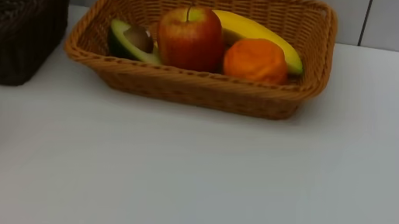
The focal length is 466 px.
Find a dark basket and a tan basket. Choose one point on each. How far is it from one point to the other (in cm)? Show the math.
Dark basket: at (28, 22), depth ~ 52.3 cm
Tan basket: at (200, 92), depth ~ 53.1 cm
Gap in the image plane ~ 20.3 cm
Depth gap = 53.1 - 52.3 = 0.8 cm
Distance = sqrt(gap in the image plane**2 + depth gap**2) = sqrt(20.3**2 + 0.8**2) = 20.3 cm
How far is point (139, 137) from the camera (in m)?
0.529
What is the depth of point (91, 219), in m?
0.450
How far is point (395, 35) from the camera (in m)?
0.653
